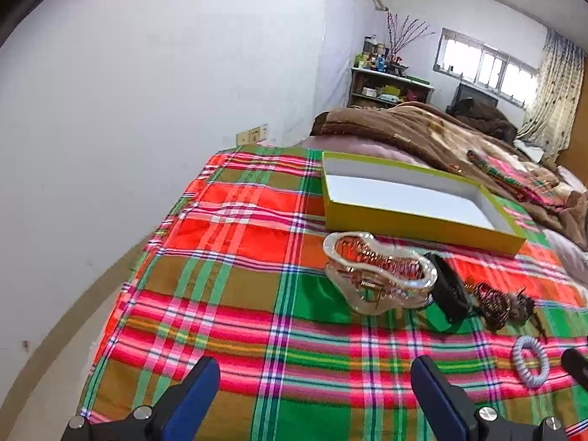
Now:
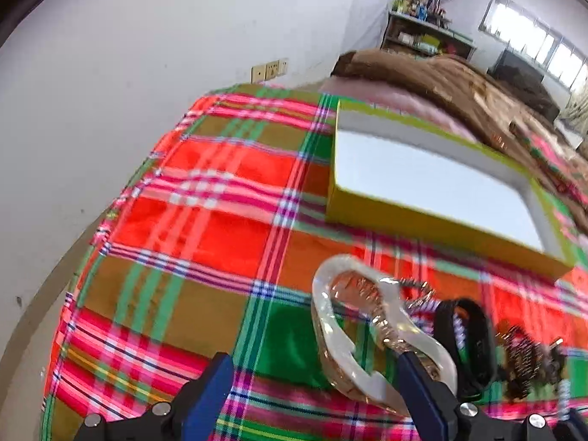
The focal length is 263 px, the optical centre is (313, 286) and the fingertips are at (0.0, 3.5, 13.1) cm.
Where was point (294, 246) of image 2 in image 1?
[307, 243]
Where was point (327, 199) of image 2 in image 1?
[325, 217]
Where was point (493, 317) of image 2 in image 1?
[460, 276]
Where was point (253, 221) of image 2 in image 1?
[276, 230]
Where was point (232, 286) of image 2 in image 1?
[268, 268]
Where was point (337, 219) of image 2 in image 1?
[334, 228]
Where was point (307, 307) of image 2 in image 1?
[324, 276]
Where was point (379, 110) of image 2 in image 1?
[354, 156]
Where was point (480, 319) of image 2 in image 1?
[450, 273]
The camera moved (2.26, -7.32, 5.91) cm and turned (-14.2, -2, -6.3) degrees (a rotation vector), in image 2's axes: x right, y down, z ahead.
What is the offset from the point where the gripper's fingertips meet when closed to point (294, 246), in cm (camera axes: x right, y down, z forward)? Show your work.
Same point in image 1: (307, 243)
Lens distortion: small
With the camera's turn undone = (307, 243) rotated by (14.2, 2, 6.3) degrees = (325, 172)
Shift in y = 172 - 246 = -74 px
Pixels from centre = 172 - 286 = -114 px
Depth = (focal length * move down - pixels from centre * move ahead) / shift = (263 * (-7.32) - (-114) * 5.91) / (-74) = (-1925.16 - (-673.74)) / (-74) = -1251.42 / (-74) = 16.9 cm
Right of the camera = (x - centre x) * depth / focal length = (294 - 313) * 16.9 / 263 = -1.2 cm
Down from the camera = (y - centre y) * depth / focal length = (246 - 286) * 16.9 / 263 = -2.6 cm
Offset = (right, down, depth) - fingertips = (-1.2, -2.6, 16.9) - (0.0, 3.5, 13.1) = (-1.2, -6.1, 3.8) cm
Between the fingers? no
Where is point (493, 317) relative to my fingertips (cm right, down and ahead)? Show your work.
Same point in image 1: (460, 276)
Lens distortion: noticeable, but triangulation still works here
With the camera's turn undone = (460, 276) rotated by (14.2, 2, 6.3) degrees = (481, 226)
Shift in y = 226 - 317 = -91 px
Pixels from centre = 226 - 286 = -60 px
Depth = (focal length * move down - pixels from centre * move ahead) / shift = (263 * (-7.32) - (-60) * 5.91) / (-91) = (-1925.16 - (-354.6)) / (-91) = -1570.56 / (-91) = 17.3 cm
Right of the camera ≈ 14.3 cm
Down from the camera ≈ 2.5 cm
Offset = (right, down, depth) - fingertips = (14.3, 2.5, 17.3) - (0.0, 3.5, 13.1) = (14.3, -1.0, 4.2) cm
Between the fingers? no
